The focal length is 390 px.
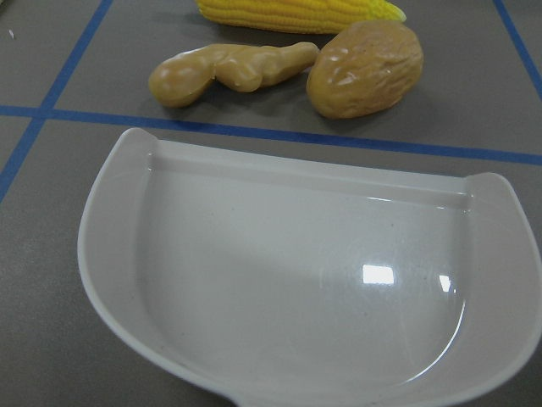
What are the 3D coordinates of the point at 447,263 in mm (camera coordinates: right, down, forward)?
(105, 34, 236)

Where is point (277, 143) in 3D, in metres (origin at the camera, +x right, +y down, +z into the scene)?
(0.004, -0.045, 0.285)

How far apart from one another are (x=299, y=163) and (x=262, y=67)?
0.268 feet

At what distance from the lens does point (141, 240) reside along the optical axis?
0.23m

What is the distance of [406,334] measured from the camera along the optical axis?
211mm

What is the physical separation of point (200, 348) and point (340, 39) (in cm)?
21.8

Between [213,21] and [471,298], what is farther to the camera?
[213,21]

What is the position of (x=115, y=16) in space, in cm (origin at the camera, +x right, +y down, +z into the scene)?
(-14.4, -17.4, 36.2)

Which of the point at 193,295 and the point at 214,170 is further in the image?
the point at 214,170

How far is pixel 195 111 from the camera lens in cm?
29.8

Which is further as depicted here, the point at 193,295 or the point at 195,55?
the point at 195,55

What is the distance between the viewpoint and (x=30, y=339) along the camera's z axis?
20.0 centimetres

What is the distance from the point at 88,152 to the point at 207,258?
0.390 feet

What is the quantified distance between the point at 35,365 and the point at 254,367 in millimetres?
108

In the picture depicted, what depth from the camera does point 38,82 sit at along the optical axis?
307 mm

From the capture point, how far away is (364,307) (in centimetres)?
21.8

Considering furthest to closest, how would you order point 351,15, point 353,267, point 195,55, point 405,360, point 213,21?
point 213,21 > point 351,15 > point 195,55 > point 353,267 > point 405,360

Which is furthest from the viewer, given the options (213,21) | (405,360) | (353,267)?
(213,21)

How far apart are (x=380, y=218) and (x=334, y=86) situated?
0.10 meters

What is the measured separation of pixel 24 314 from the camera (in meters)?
0.21

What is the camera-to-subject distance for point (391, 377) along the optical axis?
0.20m

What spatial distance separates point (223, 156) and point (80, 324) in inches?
5.21

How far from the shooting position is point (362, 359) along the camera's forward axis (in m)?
0.20
